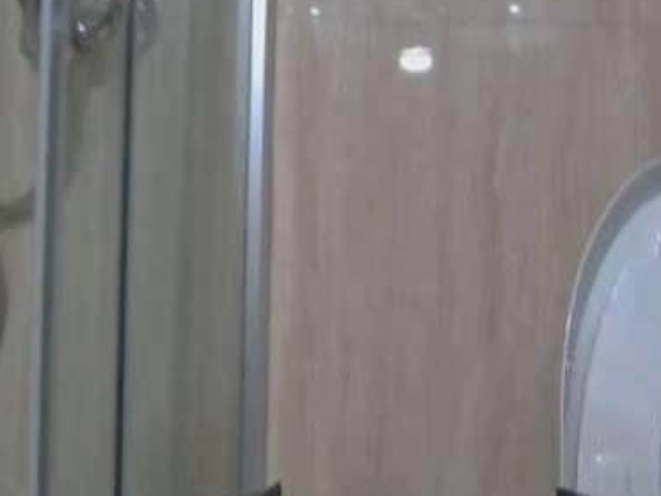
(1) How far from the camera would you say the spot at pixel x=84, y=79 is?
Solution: Maybe 23.8in.
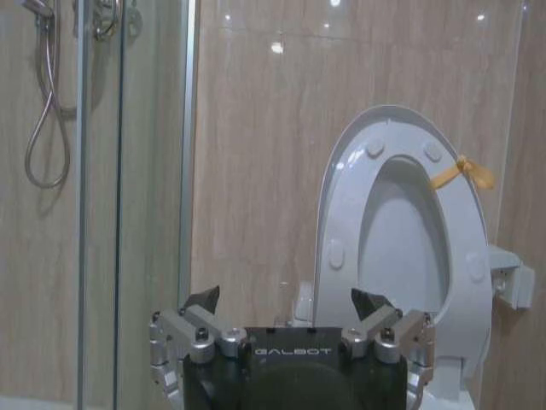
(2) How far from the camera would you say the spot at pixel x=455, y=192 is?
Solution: Maybe 24.2in.
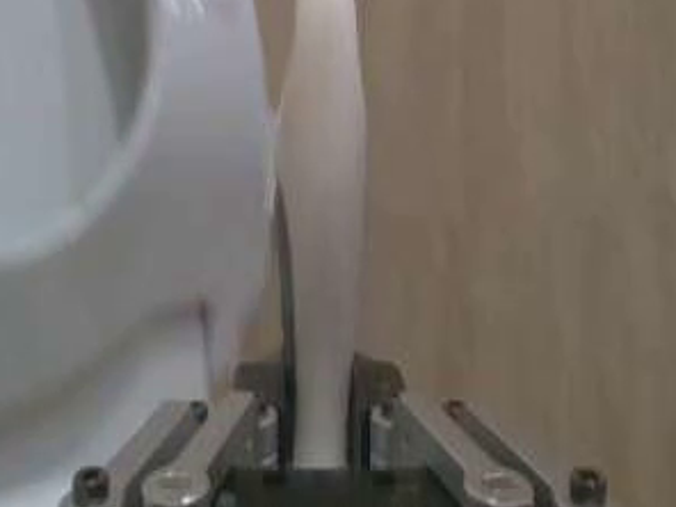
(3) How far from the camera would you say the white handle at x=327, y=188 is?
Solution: Maybe 7.0in.
